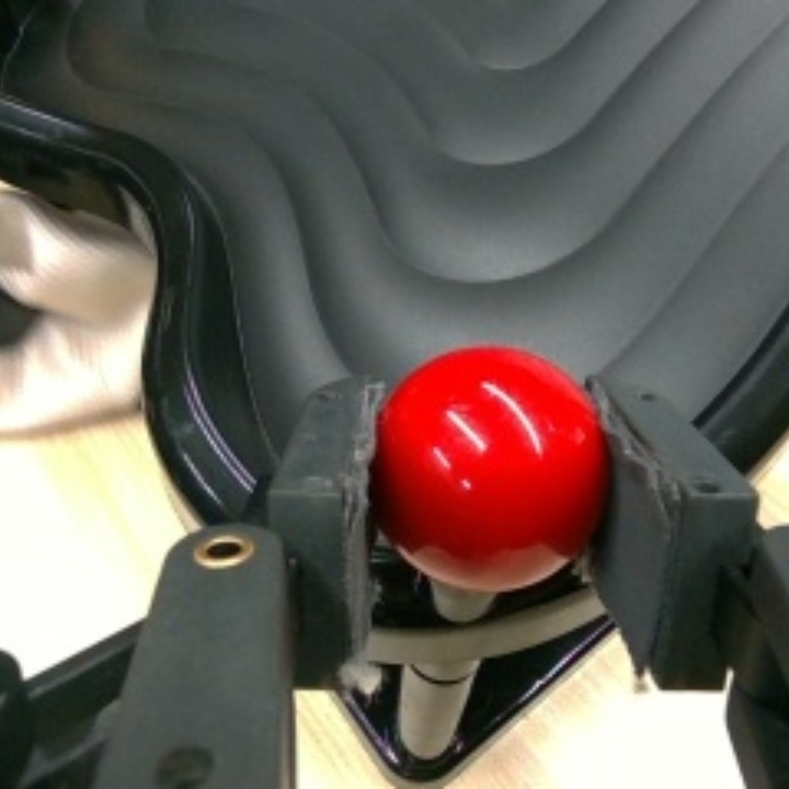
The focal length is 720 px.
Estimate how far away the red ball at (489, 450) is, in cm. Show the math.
True size ≈ 3.2 cm
Edges: (489, 346), (489, 590)
Size in pixels = 590 − 346 = 244 px
Depth = focal length × true size ÷ size in pixels = 720 × 3.2 ÷ 244 = 9.4 cm
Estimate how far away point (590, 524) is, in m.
0.092
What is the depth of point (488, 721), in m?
0.163
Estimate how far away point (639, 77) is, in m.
0.171
